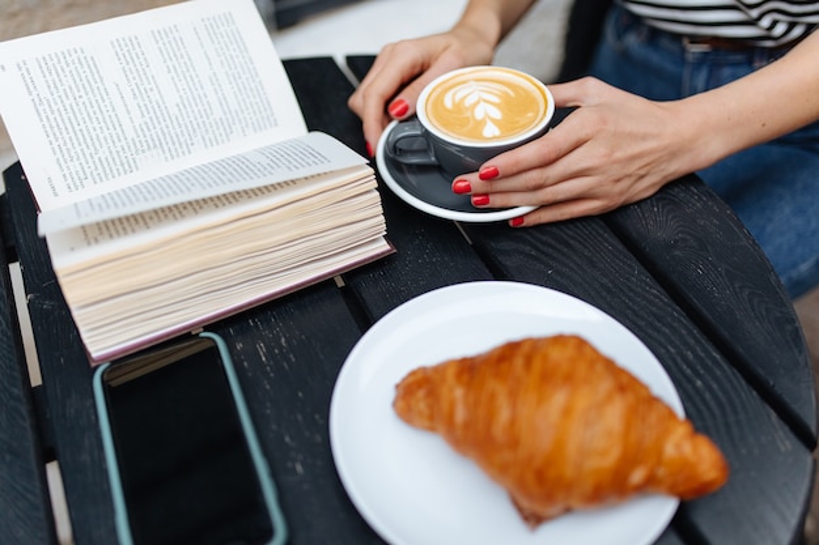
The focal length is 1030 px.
Tell me the distance between the camera and the croissant seen at column 559, row 428.
=> Around 51.3 centimetres
Report the longest visible dimension of the croissant seen at column 559, row 428.
=> Around 17.2 centimetres
